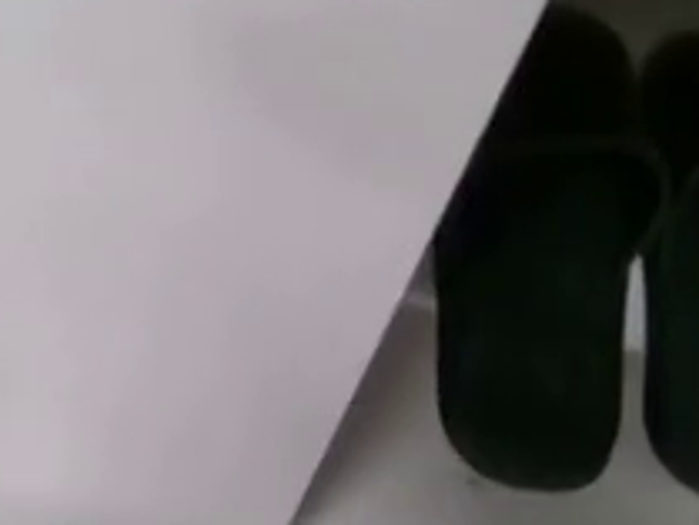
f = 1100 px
| nearer of the surface at (403, 499) and the surface at (596, 399) | The surface at (596, 399) |
| estimated depth of the surface at (493, 382) | 37.4 cm |
| the surface at (590, 319) depth | 38.0 cm |
| camera depth of the surface at (586, 125) | 39.3 cm |
| estimated 3D distance, the surface at (493, 382) to the surface at (590, 239) | 6.1 cm |
| depth to the surface at (590, 239) | 38.8 cm |
| the surface at (403, 499) to the surface at (590, 319) dist | 22.6 cm |
